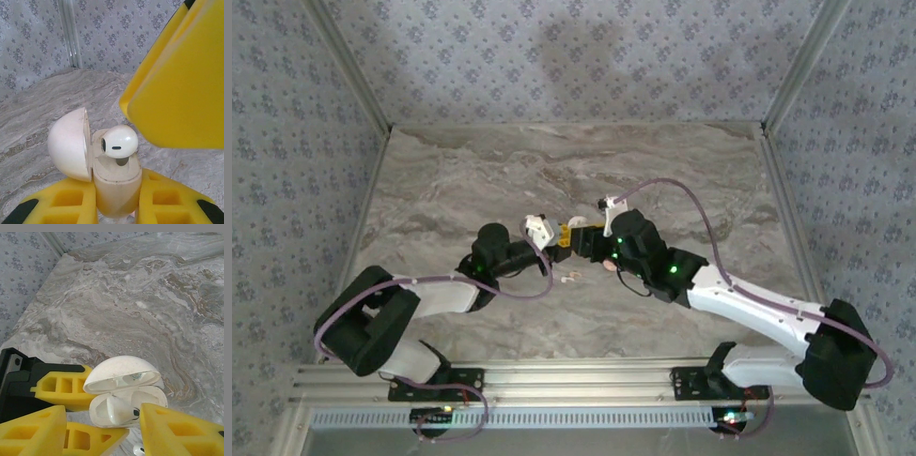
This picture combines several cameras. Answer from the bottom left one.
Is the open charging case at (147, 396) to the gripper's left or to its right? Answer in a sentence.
To grasp the open charging case at (147, 396), the jaws have to slide right.
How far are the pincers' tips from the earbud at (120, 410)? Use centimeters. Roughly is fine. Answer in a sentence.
The distance from the fingertips to the earbud at (120, 410) is 1 cm.
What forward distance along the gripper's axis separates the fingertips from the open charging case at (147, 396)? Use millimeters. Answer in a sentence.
Ignoring sideways offset, the open charging case at (147, 396) is ahead of the fingertips along the gripper's pointing direction by 16 mm.
